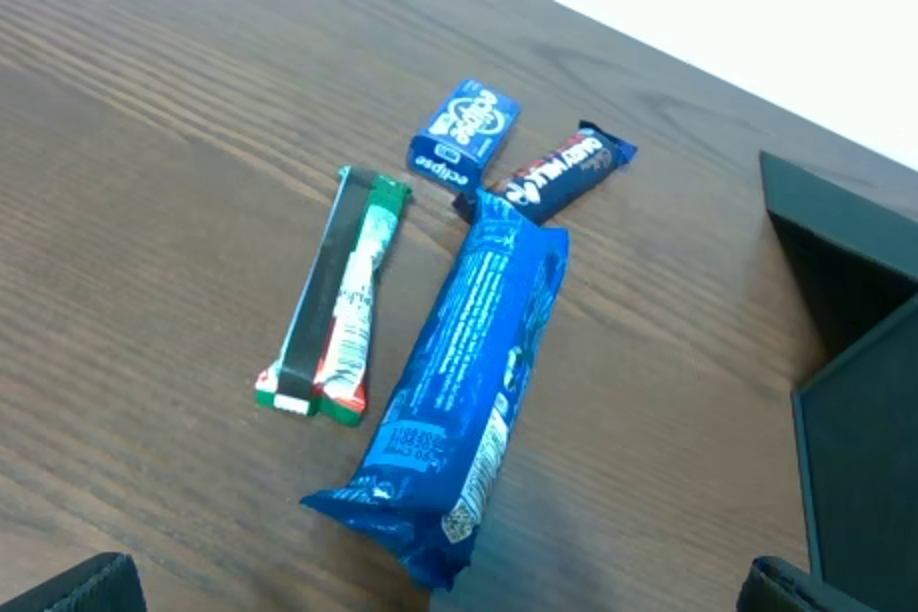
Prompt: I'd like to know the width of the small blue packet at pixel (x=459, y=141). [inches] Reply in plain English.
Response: The physical width of the small blue packet at pixel (x=459, y=141) comes out to 1.5 inches.

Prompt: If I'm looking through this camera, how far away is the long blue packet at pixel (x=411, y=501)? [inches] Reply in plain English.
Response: The distance between the camera and the long blue packet at pixel (x=411, y=501) comes out to 7.4 inches.

